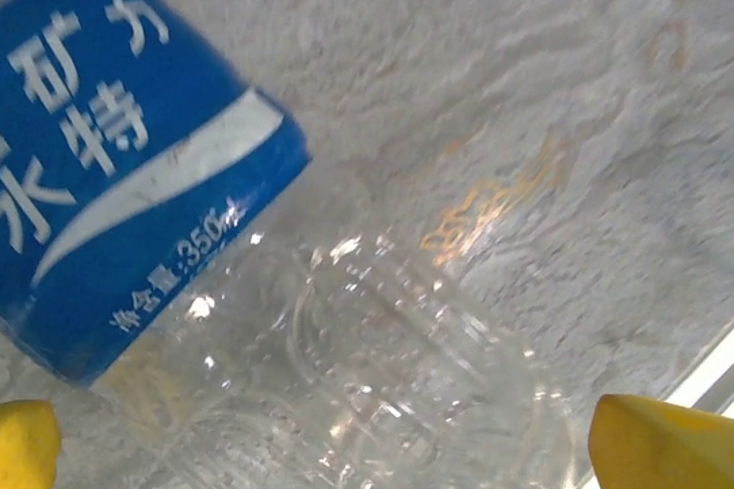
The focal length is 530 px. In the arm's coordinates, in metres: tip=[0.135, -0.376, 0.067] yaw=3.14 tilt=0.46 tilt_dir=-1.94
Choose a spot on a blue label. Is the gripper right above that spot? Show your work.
Blue label: pixel (73, 156)
Going straight down, the gripper lands at: (289, 358)
Error right in the image ≈ -0.037 m
Error up in the image ≈ 0.046 m
Image right, in the arm's axes = (cos(yaw), sin(yaw)) = (cos(3.14), sin(3.14)) = (-1.000, 0.002)
Image up, in the arm's axes = (-sin(yaw), cos(yaw)) = (-0.002, -1.000)
Move = error right × image right + error up × image up = -0.037 × (-1.000, 0.002) + 0.046 × (-0.002, -1.000) = (0.037, -0.046) m
Target = tip + move = (0.135, -0.376) + (0.037, -0.046) = (0.172, -0.422) m
Length of the move = √(0.037² + (-0.046)²) = 0.059 m
Lined up (within 0.02 m)? 0.059 ≥ 0.02, so no
